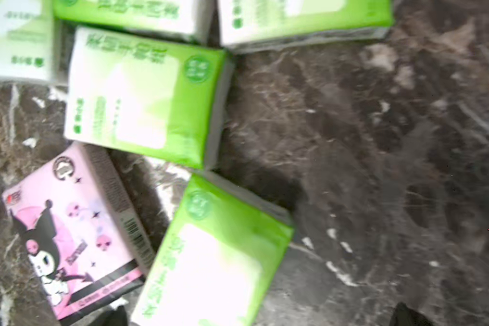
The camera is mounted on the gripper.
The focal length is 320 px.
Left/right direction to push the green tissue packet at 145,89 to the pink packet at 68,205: left.
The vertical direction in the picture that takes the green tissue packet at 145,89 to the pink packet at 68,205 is down.
